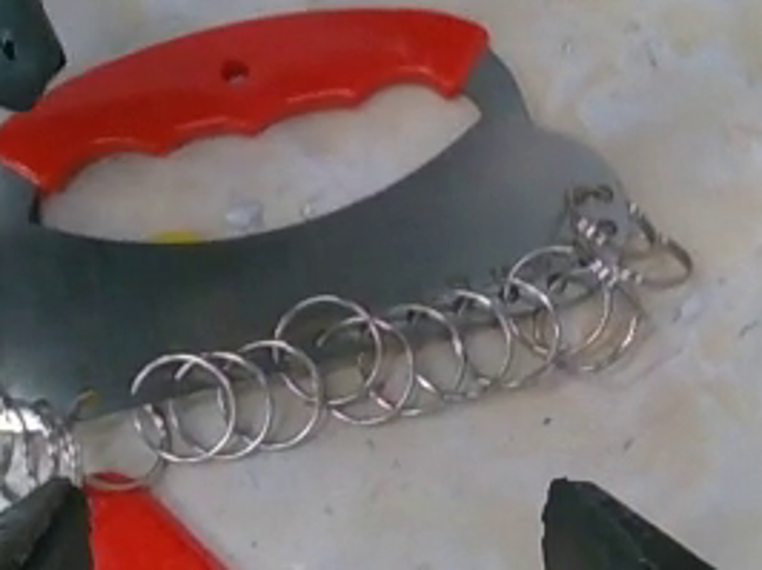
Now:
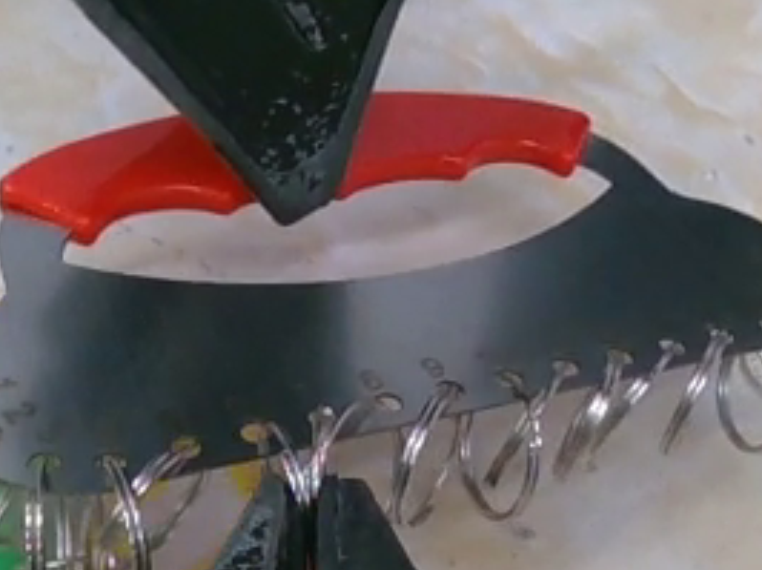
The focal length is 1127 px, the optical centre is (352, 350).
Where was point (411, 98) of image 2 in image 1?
moved
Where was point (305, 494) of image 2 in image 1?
moved
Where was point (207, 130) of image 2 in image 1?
moved
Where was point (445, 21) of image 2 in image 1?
out of view
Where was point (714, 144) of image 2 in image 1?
out of view
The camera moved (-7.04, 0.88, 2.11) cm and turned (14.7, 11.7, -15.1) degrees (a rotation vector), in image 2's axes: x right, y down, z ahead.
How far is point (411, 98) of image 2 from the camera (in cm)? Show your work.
Match in image 1: it moved, so can't triangulate
Depth by eye ≈ 21.8 cm
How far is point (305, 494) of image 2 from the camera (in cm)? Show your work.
Match in image 1: it moved, so can't triangulate
Depth by eye ≈ 13.9 cm
